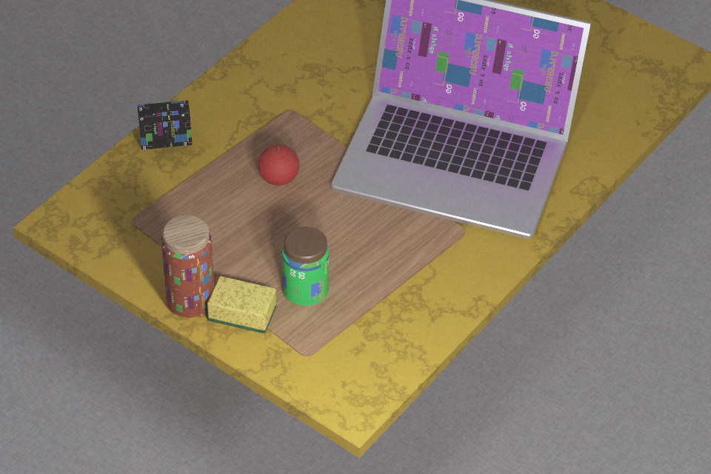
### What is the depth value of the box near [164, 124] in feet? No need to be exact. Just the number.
10

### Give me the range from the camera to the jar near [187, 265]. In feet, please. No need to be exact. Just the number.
9

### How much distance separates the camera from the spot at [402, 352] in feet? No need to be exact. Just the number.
9

